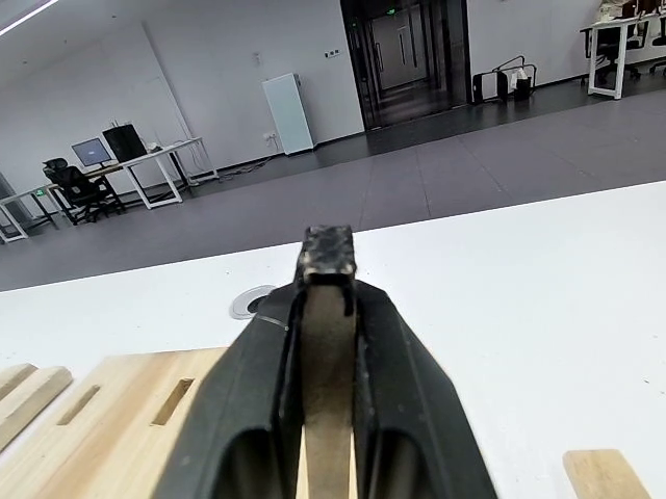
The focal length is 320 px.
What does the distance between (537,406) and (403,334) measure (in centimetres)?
15.0

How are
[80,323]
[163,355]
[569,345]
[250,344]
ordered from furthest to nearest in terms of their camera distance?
[80,323]
[163,355]
[569,345]
[250,344]

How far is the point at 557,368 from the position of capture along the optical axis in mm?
186

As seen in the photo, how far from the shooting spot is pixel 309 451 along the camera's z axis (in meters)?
0.085

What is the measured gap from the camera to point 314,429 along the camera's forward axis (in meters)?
0.082

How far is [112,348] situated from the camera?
33.0 cm

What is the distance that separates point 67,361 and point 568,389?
0.441 meters

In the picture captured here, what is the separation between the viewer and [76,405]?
0.767 feet

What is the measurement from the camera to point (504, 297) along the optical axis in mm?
247

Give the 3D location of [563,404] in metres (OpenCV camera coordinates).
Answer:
(0.123, 0.073, 0.167)

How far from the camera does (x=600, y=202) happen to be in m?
0.328

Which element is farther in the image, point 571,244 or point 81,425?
point 571,244

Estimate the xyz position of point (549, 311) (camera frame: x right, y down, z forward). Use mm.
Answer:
(155, 31, 225)

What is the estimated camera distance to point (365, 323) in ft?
0.237

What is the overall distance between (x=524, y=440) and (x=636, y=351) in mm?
92

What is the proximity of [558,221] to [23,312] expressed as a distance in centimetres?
73.1

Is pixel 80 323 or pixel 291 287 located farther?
pixel 80 323

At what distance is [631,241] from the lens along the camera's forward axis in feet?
0.867

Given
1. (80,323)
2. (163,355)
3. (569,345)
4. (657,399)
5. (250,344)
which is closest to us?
(250,344)

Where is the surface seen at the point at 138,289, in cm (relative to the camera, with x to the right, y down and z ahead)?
(-27.1, 3.0, 44.5)

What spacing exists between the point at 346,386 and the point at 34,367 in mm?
381

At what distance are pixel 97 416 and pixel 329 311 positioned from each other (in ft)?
0.774

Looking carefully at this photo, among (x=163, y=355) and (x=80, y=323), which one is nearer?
(x=163, y=355)
